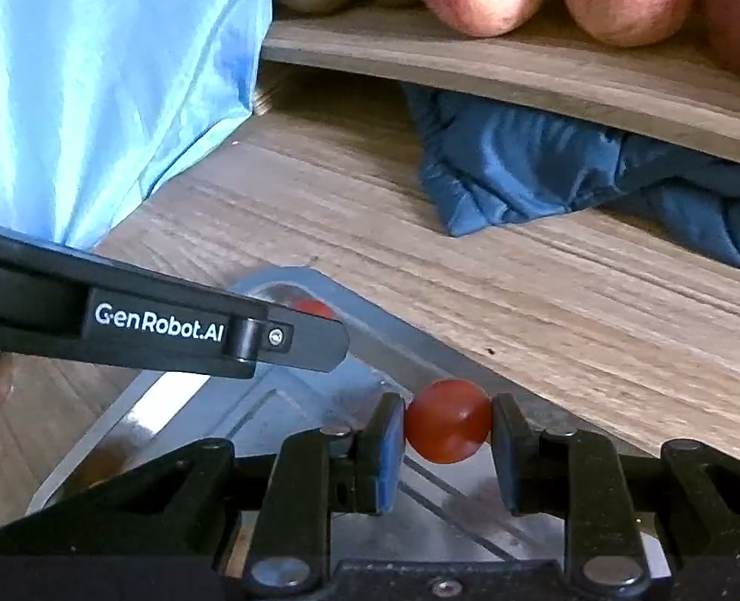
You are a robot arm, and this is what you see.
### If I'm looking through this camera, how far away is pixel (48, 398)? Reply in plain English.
Close to 28.6 centimeters.

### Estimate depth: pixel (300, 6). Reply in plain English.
33.5 centimeters from the camera.

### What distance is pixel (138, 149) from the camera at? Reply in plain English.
33.6 centimeters from the camera.

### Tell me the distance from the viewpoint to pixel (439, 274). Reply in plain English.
The camera is 26.4 centimeters from pixel (439, 274).

